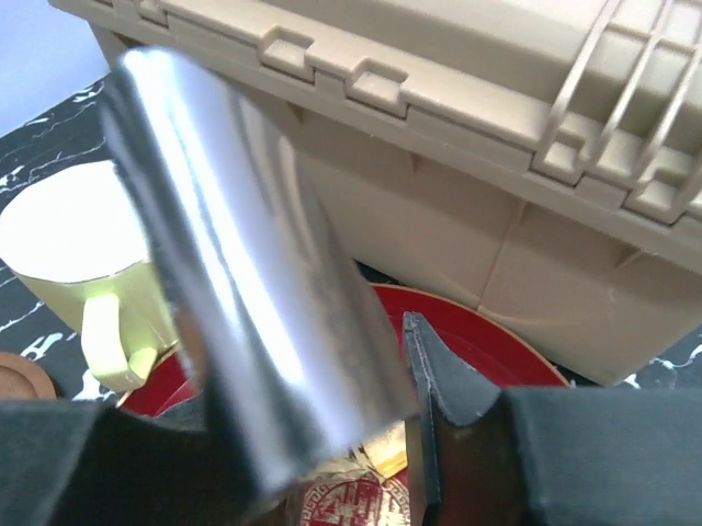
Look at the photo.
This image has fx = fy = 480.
Farther one, the surface at <34, 252> or the surface at <437, 244>? Answer: Looking at the surface at <34, 252> and the surface at <437, 244>, the one further back is the surface at <437, 244>.
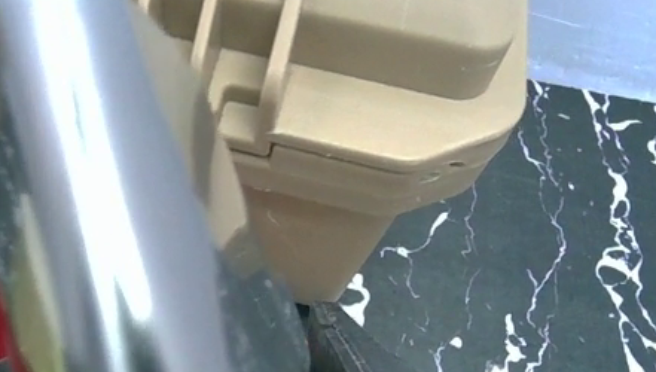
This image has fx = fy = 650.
Farther one, the surface at <458, 188> or the surface at <430, 149>? Answer: Looking at the surface at <458, 188> and the surface at <430, 149>, the one further back is the surface at <458, 188>.
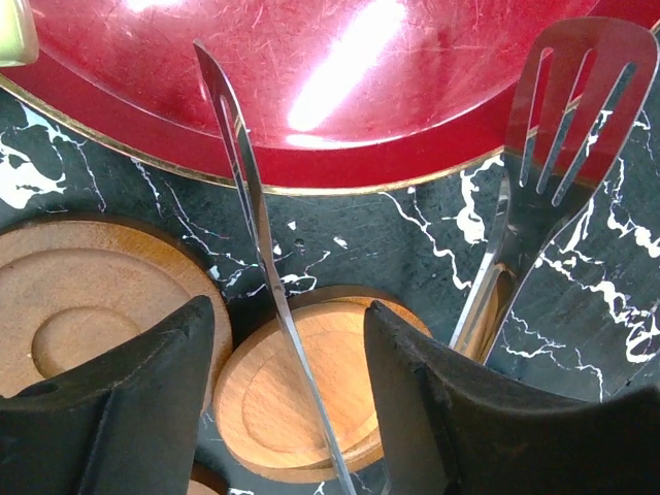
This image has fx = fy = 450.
Farther one, the surface at <36, 197> or the surface at <455, 83>? Answer: Looking at the surface at <36, 197> and the surface at <455, 83>, the one further back is the surface at <455, 83>.
